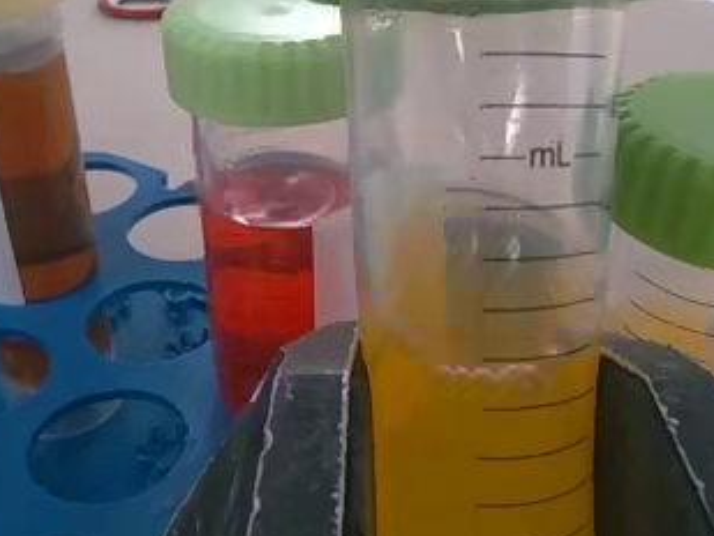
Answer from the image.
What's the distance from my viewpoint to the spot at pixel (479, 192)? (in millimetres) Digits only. 80
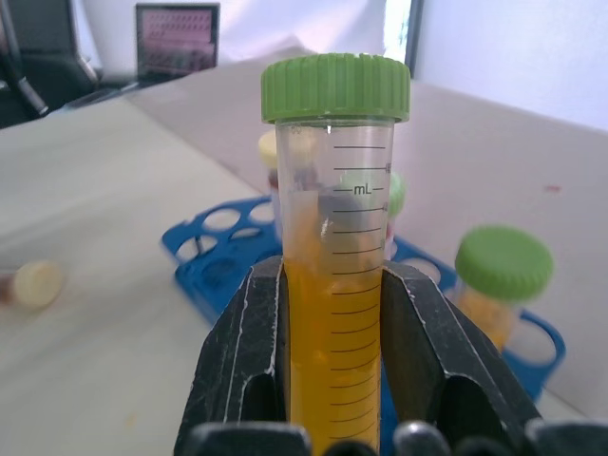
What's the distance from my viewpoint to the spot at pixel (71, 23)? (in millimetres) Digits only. 867
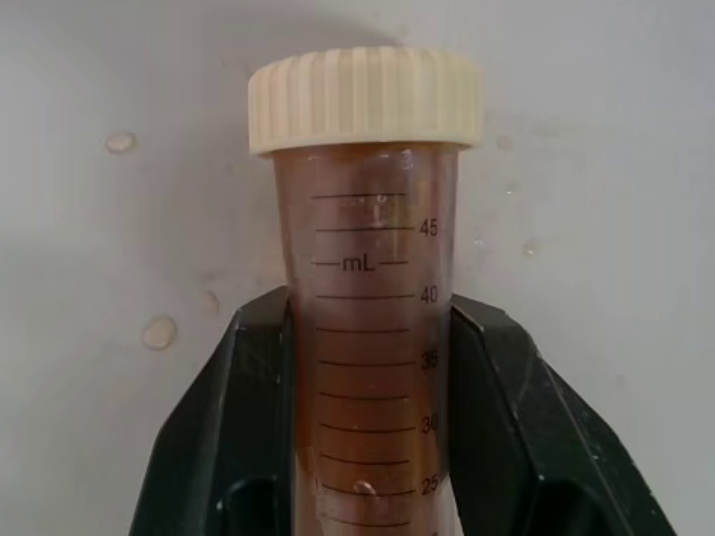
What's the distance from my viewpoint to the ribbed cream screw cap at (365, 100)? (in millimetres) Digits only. 78
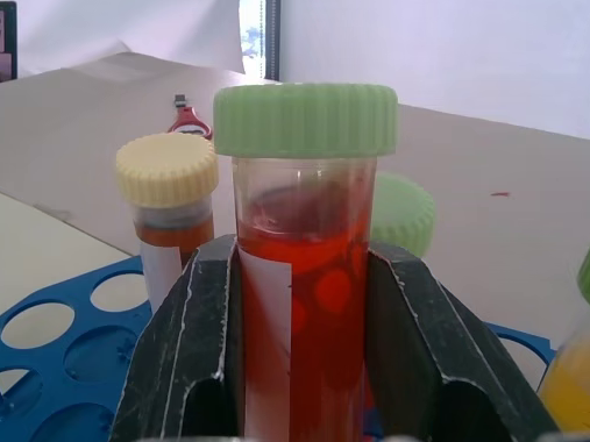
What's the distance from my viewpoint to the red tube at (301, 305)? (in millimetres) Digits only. 80
